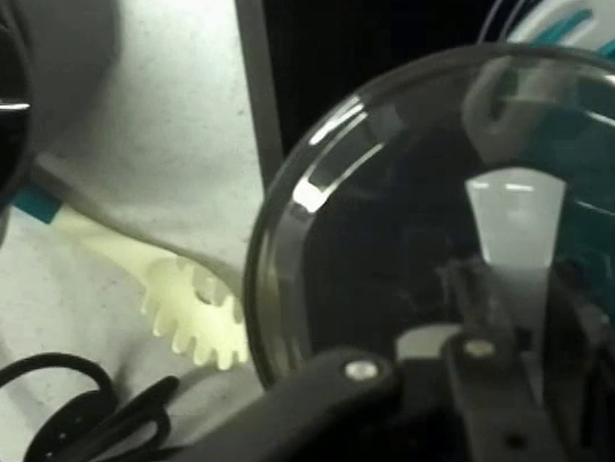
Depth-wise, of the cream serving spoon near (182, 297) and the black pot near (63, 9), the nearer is the black pot.
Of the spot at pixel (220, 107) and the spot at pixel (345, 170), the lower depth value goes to the spot at pixel (345, 170).
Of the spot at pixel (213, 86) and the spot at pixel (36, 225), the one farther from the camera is the spot at pixel (36, 225).
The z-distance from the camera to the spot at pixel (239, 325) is 34.0 centimeters.
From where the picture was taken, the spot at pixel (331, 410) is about 11.1 centimeters away.
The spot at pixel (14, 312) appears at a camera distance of 38.4 centimeters.
